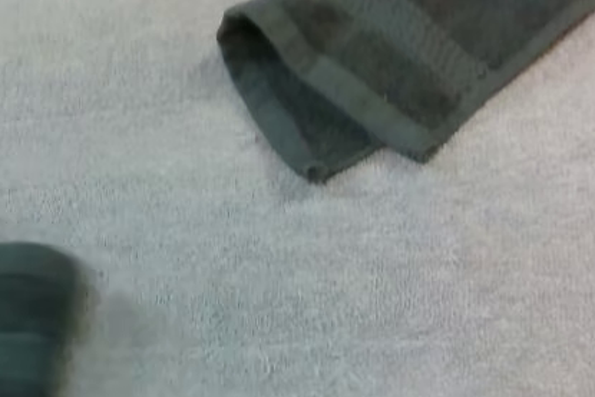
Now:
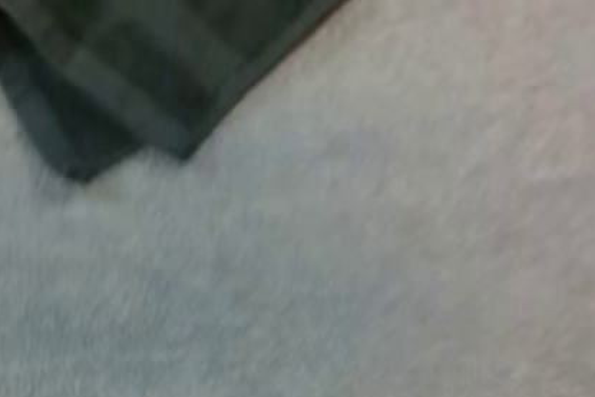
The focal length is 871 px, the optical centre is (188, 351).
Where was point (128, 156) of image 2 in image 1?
[365, 159]
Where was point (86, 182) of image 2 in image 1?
[323, 182]
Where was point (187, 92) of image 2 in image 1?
[428, 97]
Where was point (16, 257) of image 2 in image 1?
[254, 248]
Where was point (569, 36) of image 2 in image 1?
out of view
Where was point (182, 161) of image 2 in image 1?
[421, 164]
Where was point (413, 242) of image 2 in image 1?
out of view
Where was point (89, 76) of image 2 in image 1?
[331, 82]
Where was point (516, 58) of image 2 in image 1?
out of view
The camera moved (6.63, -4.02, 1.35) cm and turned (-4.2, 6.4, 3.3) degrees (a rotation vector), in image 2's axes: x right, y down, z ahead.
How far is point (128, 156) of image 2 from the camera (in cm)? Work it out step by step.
Same point in image 1: (365, 159)
Lens distortion: small
Corrected for the turn = (365, 159) rotated by (4.2, -6.4, -3.3) degrees = (255, 87)
Shift in x = 255 - 128 = 127 px
Pixels from centre = 255 - 188 = 67 px
Depth = (focal length × move right - pixels from centre × move ahead) / shift = (871 × 6.63 - 67 × 1.35) / 127 = (5774.73 - 90.45) / 127 = 5684.28 / 127 = 44.8 cm
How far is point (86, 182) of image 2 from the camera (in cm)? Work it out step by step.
Same point in image 1: (323, 182)
Lens distortion: small
Corrected for the turn = (323, 182) rotated by (4.2, -6.4, -3.3) degrees = (214, 112)
Shift in x = 214 - 86 = 128 px
Pixels from centre = 214 - 188 = 26 px
Depth = (focal length × move right - pixels from centre × move ahead) / shift = (871 × 6.63 - 26 × 1.35) / 128 = (5774.73 - 35.1) / 128 = 5739.63 / 128 = 44.8 cm
